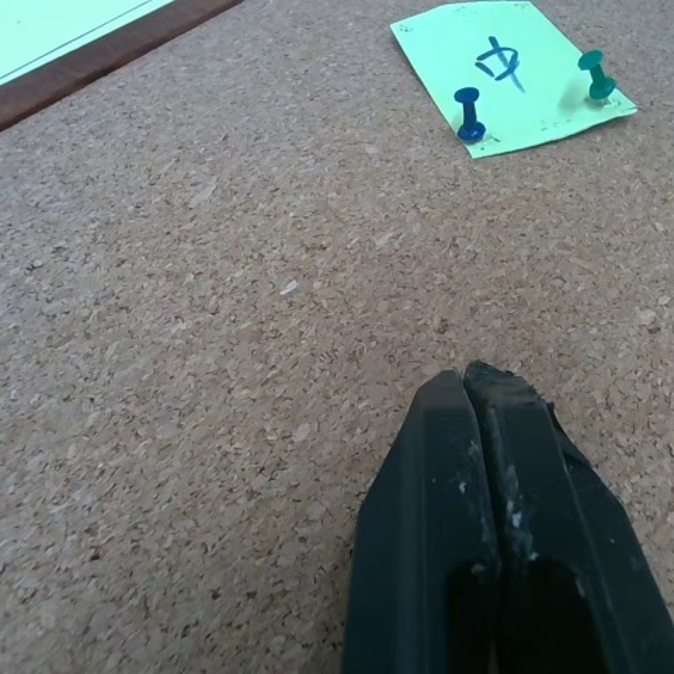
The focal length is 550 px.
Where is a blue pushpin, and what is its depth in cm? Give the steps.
Position in the image: (468, 114)
Opposite edges: (466, 87), (472, 141)
Apparent size = √((472 - 466)² + (141 - 87)²) = 54 px
Real size ≈ 1.4 cm
Distance = focal length × real size / apparent size = 550 × 1.4 / 54 = 14.3 cm
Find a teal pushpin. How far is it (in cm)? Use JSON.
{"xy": [596, 75], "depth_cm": 16.5}
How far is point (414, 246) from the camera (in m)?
0.130
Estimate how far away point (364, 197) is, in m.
0.141
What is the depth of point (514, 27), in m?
0.200
